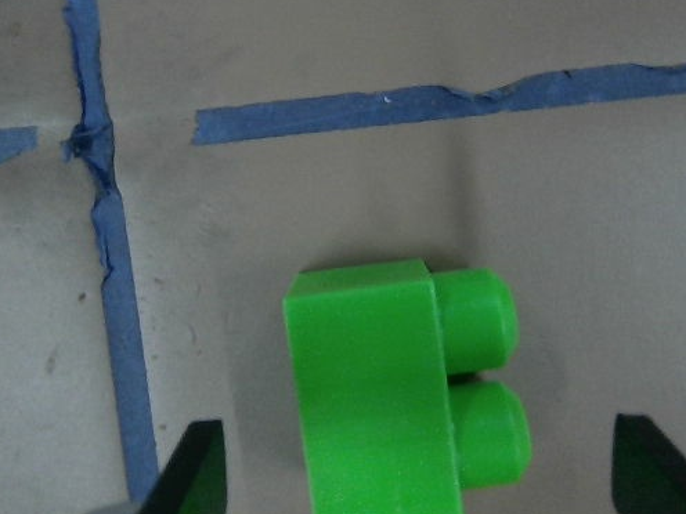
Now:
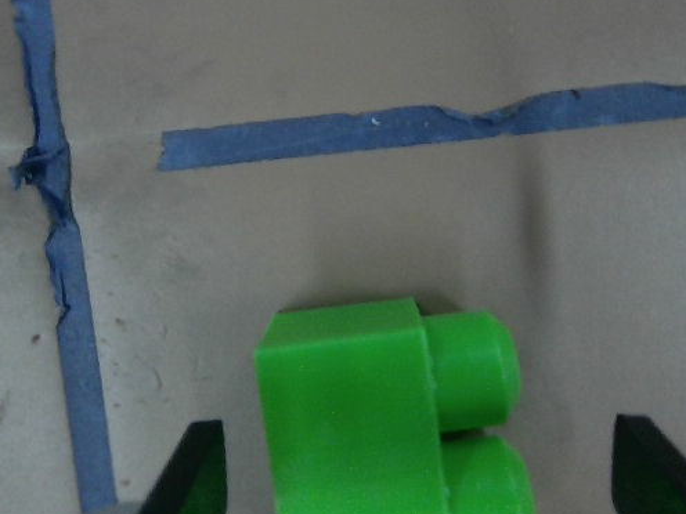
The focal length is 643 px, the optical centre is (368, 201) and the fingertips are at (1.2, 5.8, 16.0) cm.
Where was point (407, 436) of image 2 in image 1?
[418, 376]
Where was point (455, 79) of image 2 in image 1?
[459, 62]
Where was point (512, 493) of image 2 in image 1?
[510, 429]
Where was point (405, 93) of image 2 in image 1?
[414, 74]
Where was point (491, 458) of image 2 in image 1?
[492, 398]
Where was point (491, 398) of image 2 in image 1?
[492, 344]
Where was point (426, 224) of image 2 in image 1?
[433, 192]
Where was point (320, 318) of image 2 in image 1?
[338, 276]
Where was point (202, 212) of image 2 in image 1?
[232, 182]
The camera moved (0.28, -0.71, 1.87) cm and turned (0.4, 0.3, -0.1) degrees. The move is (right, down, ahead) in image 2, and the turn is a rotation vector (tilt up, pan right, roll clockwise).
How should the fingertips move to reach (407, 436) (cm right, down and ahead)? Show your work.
In image 1: (418, 376)
Lens distortion: small
With the camera's turn undone = (418, 376) rotated by (-0.4, -0.3, 0.1) degrees = (414, 381)
Shift in y = 381 - 436 = -55 px
Pixels from centre = 381 - 201 = 180 px
Depth = (focal length * move down - pixels from centre * move ahead) / shift = (643 * (-0.71) - 180 * 1.87) / (-55) = (-456.53 - 336.6) / (-55) = -793.13 / (-55) = 14.4 cm
Right of the camera = (x - centre x) * depth / focal length = (407 - 368) * 14.4 / 643 = 0.9 cm
Down from the camera = (y - centre y) * depth / focal length = (436 - 201) * 14.4 / 643 = 5.3 cm
Offset = (right, down, depth) - fingertips = (0.9, 5.3, 14.4) - (1.2, 5.8, 16.0) = (-0.3, -0.5, -1.6) cm
Is that point where the fingertips would close? yes
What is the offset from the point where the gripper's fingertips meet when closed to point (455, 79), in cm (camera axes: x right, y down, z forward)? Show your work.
In image 1: (459, 62)
Lens distortion: small
With the camera's turn undone = (459, 62) rotated by (-0.4, -0.3, 0.1) degrees = (456, 67)
Shift in y = 67 - 79 = -12 px
Pixels from centre = 67 - 201 = -134 px
Depth = (focal length * move down - pixels from centre * move ahead) / shift = (643 * (-0.71) - (-134) * 1.87) / (-12) = (-456.53 - (-250.58)) / (-12) = -205.95 / (-12) = 17.2 cm
Right of the camera = (x - centre x) * depth / focal length = (455 - 368) * 17.2 / 643 = 2.3 cm
Down from the camera = (y - centre y) * depth / focal length = (79 - 201) * 17.2 / 643 = -3.3 cm
Offset = (right, down, depth) - fingertips = (2.3, -3.3, 17.2) - (1.2, 5.8, 16.0) = (1.1, -9.1, 1.2) cm
Is that point where the fingertips would close? no
